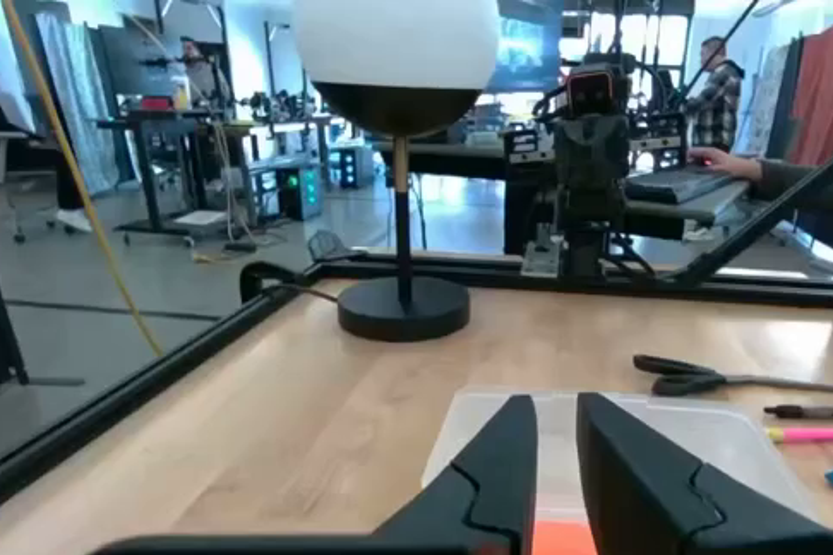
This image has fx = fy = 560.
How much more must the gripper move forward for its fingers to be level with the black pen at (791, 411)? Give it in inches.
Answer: 13 in
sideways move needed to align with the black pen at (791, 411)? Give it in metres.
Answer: right by 0.24 m
